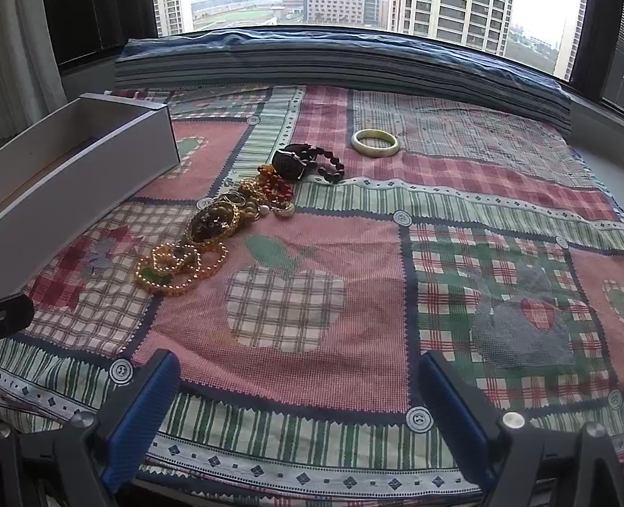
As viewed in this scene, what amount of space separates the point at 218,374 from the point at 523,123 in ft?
2.60

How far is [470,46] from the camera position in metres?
0.69

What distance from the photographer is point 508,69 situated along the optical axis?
1.954ft

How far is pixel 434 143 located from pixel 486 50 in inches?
19.10

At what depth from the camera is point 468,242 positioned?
361 mm

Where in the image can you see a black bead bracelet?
(331, 169)

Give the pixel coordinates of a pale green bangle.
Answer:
(375, 142)

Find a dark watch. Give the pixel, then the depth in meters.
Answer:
(293,163), 0.420 meters

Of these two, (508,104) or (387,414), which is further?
(508,104)

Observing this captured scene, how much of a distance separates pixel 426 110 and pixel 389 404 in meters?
0.59

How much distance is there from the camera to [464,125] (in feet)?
1.91

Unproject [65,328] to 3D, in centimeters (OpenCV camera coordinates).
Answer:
(-25.2, 7.6, 25.8)

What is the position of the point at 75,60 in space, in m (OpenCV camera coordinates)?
(-0.805, -0.679, 0.754)

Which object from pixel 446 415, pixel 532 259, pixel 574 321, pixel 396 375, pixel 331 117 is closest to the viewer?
pixel 446 415

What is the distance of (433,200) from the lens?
40.5 cm

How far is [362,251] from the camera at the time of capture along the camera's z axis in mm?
347

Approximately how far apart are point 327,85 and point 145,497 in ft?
2.56

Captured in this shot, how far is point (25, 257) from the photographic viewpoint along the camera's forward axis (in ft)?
0.94

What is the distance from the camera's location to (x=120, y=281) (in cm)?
31.2

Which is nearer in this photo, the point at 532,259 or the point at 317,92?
the point at 532,259
